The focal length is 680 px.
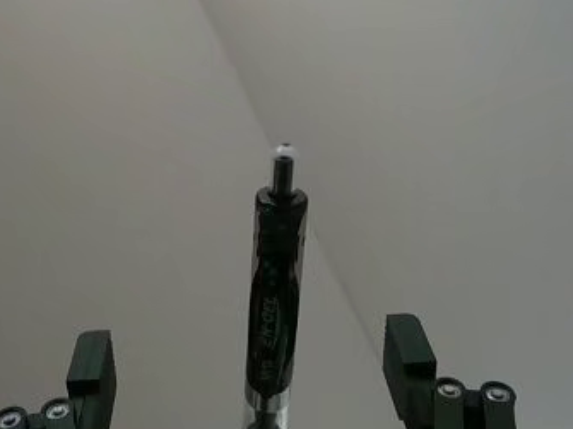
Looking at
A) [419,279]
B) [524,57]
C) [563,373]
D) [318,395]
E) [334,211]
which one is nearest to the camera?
[524,57]

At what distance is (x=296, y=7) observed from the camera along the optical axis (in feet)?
2.056

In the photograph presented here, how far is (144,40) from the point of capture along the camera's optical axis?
0.778 metres

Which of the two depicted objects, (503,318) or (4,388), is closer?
(503,318)

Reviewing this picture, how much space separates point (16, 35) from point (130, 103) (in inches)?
5.87

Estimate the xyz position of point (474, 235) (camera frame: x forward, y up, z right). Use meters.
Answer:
(0.564, -0.015, 0.152)

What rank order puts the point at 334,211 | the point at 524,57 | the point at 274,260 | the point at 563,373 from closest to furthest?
1. the point at 274,260
2. the point at 524,57
3. the point at 563,373
4. the point at 334,211

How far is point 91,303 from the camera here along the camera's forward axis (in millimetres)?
769

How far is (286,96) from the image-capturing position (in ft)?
2.466

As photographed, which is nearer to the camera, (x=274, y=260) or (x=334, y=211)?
(x=274, y=260)

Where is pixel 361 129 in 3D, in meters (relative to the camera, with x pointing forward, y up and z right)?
(0.639, 0.082, 0.070)

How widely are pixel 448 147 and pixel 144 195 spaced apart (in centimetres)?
39.3

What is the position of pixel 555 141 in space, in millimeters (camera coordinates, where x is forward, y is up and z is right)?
(424, 46, 164)

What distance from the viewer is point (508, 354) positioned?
0.616m

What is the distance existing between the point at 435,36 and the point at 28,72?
1.525 ft

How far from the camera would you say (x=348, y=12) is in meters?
0.554

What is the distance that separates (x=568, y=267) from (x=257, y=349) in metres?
0.378

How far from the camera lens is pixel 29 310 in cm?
73.8

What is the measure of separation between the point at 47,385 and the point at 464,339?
1.473 feet

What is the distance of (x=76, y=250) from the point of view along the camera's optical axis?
0.757 m

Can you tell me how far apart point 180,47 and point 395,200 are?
33.3 cm

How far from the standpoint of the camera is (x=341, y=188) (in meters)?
0.750

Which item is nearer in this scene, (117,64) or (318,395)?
(117,64)
